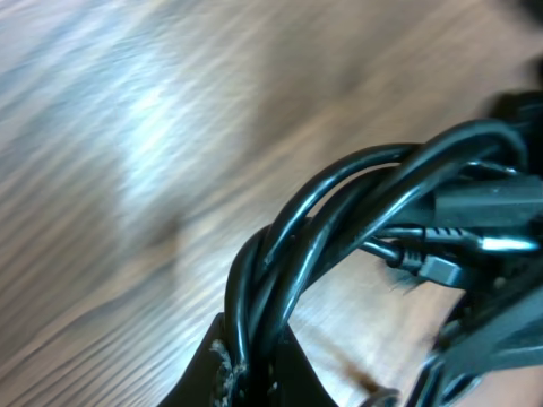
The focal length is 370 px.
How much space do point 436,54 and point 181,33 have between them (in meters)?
0.183

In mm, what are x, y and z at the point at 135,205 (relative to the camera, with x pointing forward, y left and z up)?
(183, 69, -1)

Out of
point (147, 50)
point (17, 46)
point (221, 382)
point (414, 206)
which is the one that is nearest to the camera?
point (221, 382)

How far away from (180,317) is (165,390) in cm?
4.1

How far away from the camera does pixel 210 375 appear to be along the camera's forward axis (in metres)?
0.062

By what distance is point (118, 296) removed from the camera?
0.183 m

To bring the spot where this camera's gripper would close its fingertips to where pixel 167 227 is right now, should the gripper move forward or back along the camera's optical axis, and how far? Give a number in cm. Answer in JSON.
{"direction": "forward", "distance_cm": 9.6}

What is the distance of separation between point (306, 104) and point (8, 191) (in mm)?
161

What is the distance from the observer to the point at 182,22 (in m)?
0.186

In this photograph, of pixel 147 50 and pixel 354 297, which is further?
pixel 354 297

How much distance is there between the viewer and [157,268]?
190 millimetres

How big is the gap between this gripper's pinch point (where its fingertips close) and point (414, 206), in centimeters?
5.3

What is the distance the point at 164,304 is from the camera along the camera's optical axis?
0.193 meters

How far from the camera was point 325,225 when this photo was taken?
9.0cm

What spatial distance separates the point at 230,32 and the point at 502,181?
0.157m

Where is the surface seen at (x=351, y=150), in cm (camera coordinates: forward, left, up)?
(23.9, -5.1, 3.4)

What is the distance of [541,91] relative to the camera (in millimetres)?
128

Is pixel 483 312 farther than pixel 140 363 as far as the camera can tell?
No

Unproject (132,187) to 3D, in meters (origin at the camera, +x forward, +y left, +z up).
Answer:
(0.182, 0.069, 0.008)

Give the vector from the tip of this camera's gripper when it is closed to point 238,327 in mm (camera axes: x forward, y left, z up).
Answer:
(-14, 3, 6)

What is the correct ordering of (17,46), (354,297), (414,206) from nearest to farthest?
(414,206) < (17,46) < (354,297)

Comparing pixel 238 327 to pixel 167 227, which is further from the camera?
pixel 167 227

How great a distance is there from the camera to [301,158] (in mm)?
223

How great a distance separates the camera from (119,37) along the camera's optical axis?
6.85 inches

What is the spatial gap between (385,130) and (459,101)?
0.252 ft

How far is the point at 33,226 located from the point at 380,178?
15.5 centimetres

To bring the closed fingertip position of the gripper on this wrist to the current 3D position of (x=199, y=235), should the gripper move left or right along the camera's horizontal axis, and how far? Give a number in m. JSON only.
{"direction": "left", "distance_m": 0.035}
